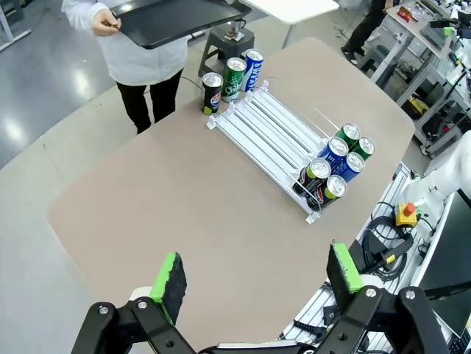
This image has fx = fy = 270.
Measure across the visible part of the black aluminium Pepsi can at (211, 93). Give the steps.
Actual size ≈ 5.0 cm
Edges: (201, 93), (220, 94)
Apparent size = √((220 - 201)² + (94 - 93)²) = 19 px
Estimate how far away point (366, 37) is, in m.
2.142
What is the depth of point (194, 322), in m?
0.522
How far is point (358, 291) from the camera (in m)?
0.100
